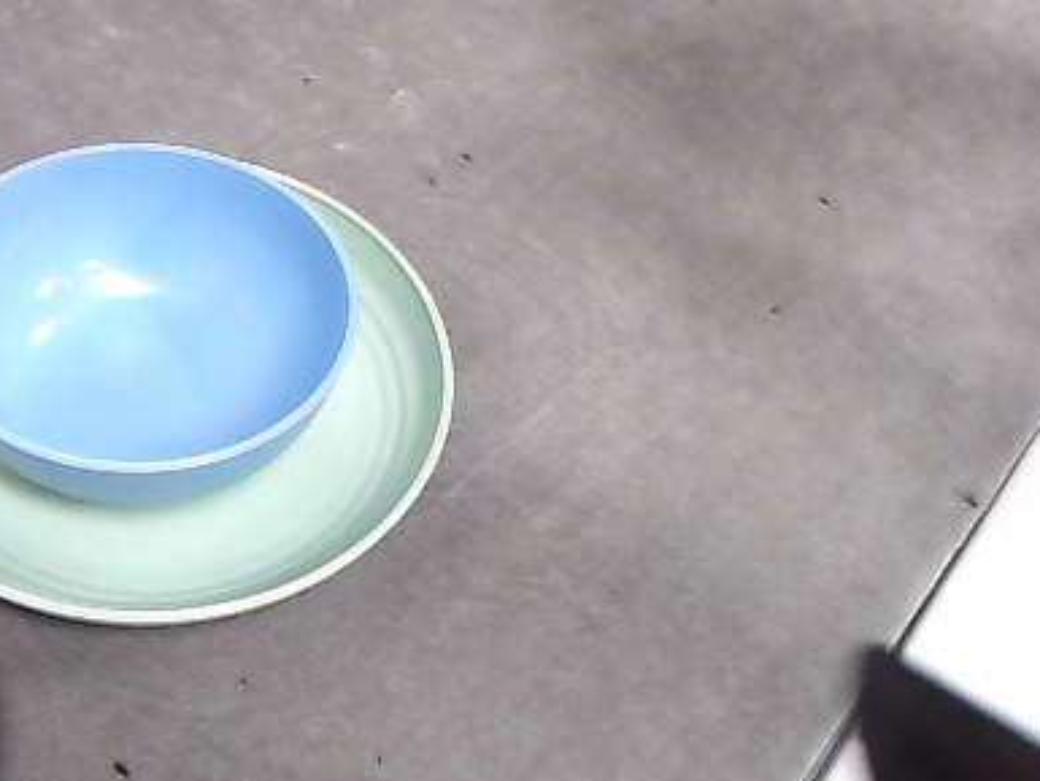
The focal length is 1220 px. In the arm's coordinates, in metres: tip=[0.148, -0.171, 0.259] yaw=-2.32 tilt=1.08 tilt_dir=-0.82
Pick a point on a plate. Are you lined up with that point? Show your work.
Plate: pixel (355, 474)
Going straight down, the gripper lands: below the image
Offset right in the image: about 0.001 m
Offset up in the image: about 0.196 m
Image right, in the arm's axes = (cos(yaw), sin(yaw)) = (cos(-2.32), sin(-2.32)) = (-0.681, -0.732)
Image up, in the arm's axes = (-sin(yaw), cos(yaw)) = (0.732, -0.681)
Move = offset right * image right + offset up * image up = 0.001 * (-0.681, -0.732) + 0.196 * (0.732, -0.681) = (0.143, -0.134) m
Target = tip + move = (0.148, -0.171) + (0.143, -0.134) = (0.291, -0.305) m
Length of the move = sqrt(0.143^2 + (-0.134)^2) = 0.196 m
Lined up (within 0.02 m)? 0.196 >= 0.02, so no
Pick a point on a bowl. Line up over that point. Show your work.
Bowl: pixel (131, 312)
Going straight down, the gripper lands: below the image
Offset right in the image: about -0.083 m
Offset up in the image: about 0.255 m
Image right, in the arm's axes = (cos(yaw), sin(yaw)) = (cos(-2.32), sin(-2.32)) = (-0.681, -0.732)
Image up, in the arm's axes = (-sin(yaw), cos(yaw)) = (0.732, -0.681)
Move = offset right * image right + offset up * image up = -0.083 * (-0.681, -0.732) + 0.255 * (0.732, -0.681) = (0.243, -0.113) m
Target = tip + move = (0.148, -0.171) + (0.243, -0.113) = (0.391, -0.284) m
Length of the move = sqrt(0.243^2 + (-0.113)^2) = 0.268 m
Lined up already (within 0.02 m)? 0.268 >= 0.02, so no
